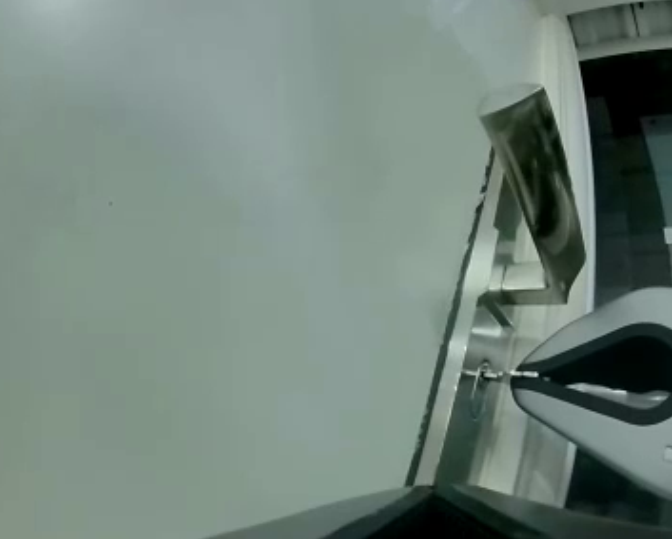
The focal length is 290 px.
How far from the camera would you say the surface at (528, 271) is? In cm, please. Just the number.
15.6
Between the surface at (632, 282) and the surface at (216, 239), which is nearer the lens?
surface at (216, 239)
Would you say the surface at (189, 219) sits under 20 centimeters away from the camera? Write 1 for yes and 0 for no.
1
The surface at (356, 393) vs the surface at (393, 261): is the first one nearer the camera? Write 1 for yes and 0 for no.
1
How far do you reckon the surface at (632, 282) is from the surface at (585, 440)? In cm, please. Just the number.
62.4
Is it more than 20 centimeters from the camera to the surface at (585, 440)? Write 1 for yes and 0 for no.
0
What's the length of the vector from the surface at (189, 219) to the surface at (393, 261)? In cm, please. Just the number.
8.4
